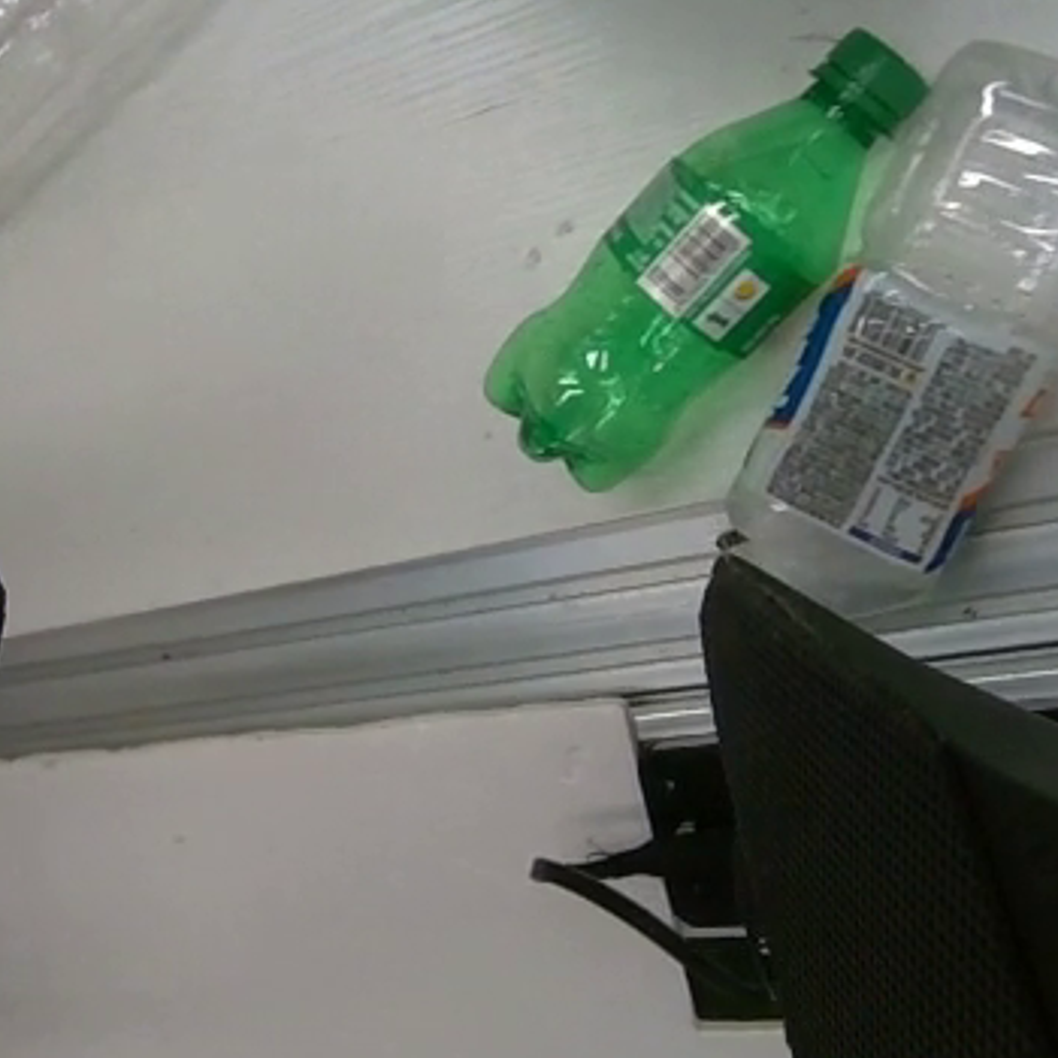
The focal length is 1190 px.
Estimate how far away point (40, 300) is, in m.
0.518
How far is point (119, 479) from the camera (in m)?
0.517
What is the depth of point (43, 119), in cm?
50.1
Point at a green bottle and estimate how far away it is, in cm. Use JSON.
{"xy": [736, 231], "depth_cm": 34.0}
